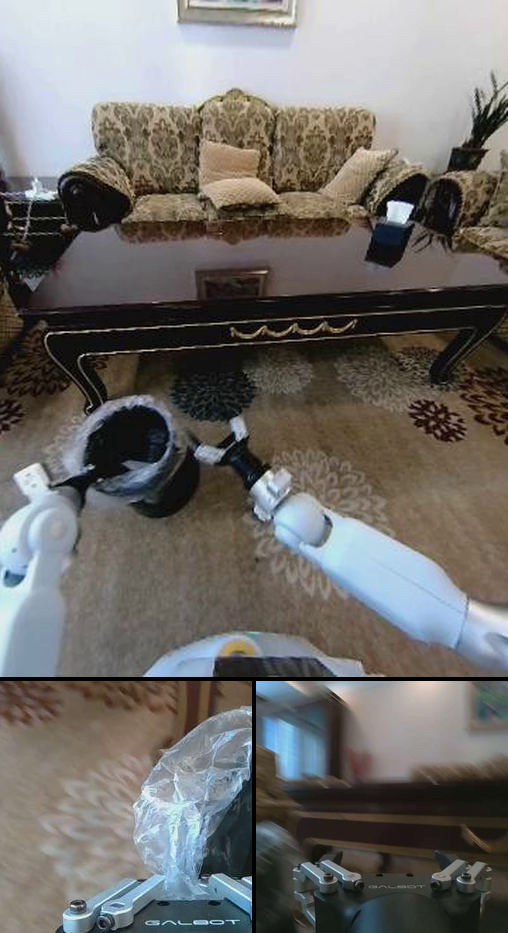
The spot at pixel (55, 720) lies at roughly 32.2 inches from the camera.
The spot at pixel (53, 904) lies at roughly 20.7 inches from the camera.
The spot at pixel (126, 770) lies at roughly 29.0 inches from the camera.
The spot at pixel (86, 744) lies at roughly 30.5 inches from the camera.
